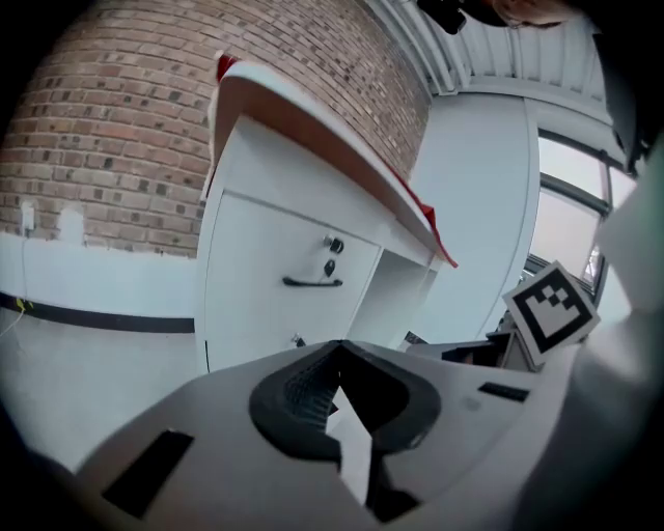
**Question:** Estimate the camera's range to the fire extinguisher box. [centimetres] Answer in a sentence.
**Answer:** I can't see the fire extinguisher box here.

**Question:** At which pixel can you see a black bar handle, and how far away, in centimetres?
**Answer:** (313, 283), 22.9 cm

